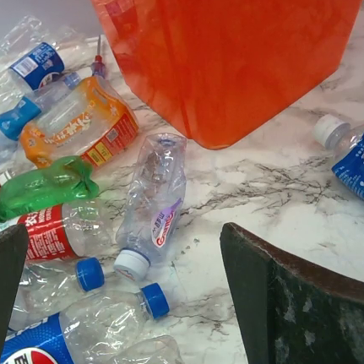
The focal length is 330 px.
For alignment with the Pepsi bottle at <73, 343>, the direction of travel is left.
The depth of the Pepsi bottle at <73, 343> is 273 mm.
